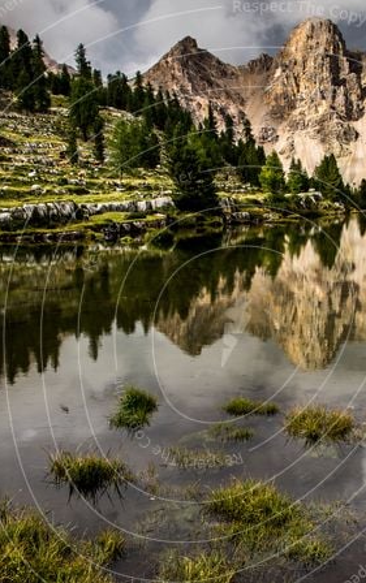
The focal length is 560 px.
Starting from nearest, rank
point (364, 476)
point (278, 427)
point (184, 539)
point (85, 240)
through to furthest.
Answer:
point (184, 539) → point (364, 476) → point (278, 427) → point (85, 240)

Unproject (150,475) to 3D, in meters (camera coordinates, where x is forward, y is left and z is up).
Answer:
(11.54, 0.69, -3.90)

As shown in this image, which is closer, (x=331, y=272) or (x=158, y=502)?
(x=158, y=502)

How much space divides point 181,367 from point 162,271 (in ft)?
85.9

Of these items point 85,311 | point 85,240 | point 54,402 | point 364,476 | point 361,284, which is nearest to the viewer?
point 364,476

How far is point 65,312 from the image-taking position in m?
31.0

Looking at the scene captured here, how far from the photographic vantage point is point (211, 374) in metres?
19.1

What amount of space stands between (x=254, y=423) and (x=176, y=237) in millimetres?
59839

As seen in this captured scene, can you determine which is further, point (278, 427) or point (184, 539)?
point (278, 427)

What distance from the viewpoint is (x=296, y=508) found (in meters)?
9.79

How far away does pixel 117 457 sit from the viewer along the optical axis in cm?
1249

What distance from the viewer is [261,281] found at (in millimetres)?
40117

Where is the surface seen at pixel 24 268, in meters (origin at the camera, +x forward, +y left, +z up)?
(47.54, 12.79, 1.64)

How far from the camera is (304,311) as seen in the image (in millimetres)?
29806

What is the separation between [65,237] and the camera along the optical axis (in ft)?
224

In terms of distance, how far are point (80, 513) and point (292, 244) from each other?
60.4m

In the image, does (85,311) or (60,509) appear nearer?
(60,509)

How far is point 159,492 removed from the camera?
10.7 m

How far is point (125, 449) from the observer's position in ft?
42.7

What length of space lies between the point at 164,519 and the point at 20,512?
2646mm

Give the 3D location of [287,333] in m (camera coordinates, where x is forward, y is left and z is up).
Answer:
(24.91, -4.72, -1.93)

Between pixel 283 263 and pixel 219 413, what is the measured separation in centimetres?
3643

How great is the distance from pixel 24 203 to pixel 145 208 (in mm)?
16379
